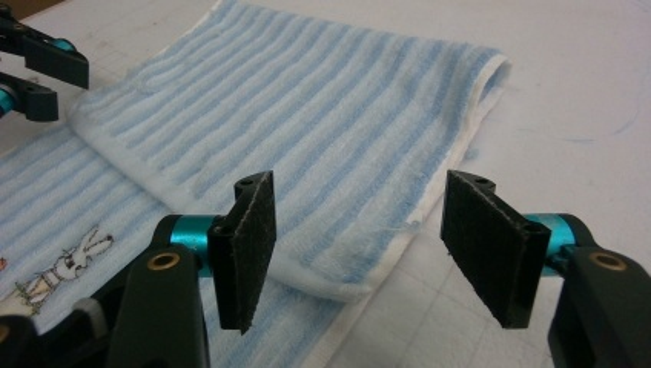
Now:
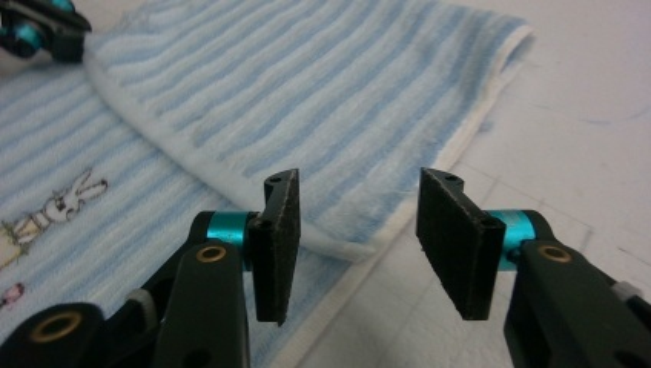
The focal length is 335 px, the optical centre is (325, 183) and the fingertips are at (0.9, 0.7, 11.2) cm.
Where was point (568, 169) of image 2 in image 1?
[556, 190]
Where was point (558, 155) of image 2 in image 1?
[544, 177]
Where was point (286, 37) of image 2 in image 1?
[276, 84]
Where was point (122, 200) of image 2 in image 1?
[126, 253]
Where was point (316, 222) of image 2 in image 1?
[312, 265]
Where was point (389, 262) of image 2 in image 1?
[383, 299]
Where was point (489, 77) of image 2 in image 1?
[468, 108]
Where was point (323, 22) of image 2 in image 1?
[310, 66]
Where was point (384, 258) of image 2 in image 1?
[378, 295]
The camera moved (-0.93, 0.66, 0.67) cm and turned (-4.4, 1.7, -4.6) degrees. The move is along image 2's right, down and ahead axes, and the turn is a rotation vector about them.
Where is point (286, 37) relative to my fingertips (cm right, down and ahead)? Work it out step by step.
In image 1: (276, 84)
Lens distortion: small
Corrected for the turn = (276, 84) rotated by (4.4, -1.7, 4.6) degrees = (274, 51)
Shift in y = 51 - 37 = 14 px
Pixels from centre = 51 - 183 = -132 px
Depth = (focal length · move down - pixels from centre · move ahead) / shift = (335 · 0.66 - (-132) · 0.67) / 14 = (221.1 - (-88.44)) / 14 = 309.54 / 14 = 22.1 cm
Right of the camera = (x - centre x) · depth / focal length = (286 - 325) · 22.1 / 335 = -2.6 cm
Down from the camera = (y - centre y) · depth / focal length = (37 - 183) · 22.1 / 335 = -9.6 cm
Offset = (right, down, depth) - fingertips = (-2.6, -9.6, 22.1) - (0.9, 0.7, 11.2) = (-3.5, -10.3, 10.9) cm
Between the fingers? no
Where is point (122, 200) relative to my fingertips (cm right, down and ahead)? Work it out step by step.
In image 1: (126, 253)
Lens distortion: small
Corrected for the turn = (126, 253) rotated by (4.4, -1.7, 4.6) degrees = (111, 211)
Shift in x = 111 - 122 = -11 px
Pixels from centre = 111 - 325 = -214 px
Depth = (focal length · move right - pixels from centre · move ahead) / shift = (335 · (-0.93) - (-214) · 0.67) / (-11) = (-311.55 - (-143.38)) / (-11) = -168.17 / (-11) = 15.3 cm
Right of the camera = (x - centre x) · depth / focal length = (122 - 325) · 15.3 / 335 = -9.3 cm
Down from the camera = (y - centre y) · depth / focal length = (200 - 183) · 15.3 / 335 = 0.8 cm
Offset = (right, down, depth) - fingertips = (-9.3, 0.8, 15.3) - (0.9, 0.7, 11.2) = (-10.2, 0.1, 4.1) cm
Between the fingers? no
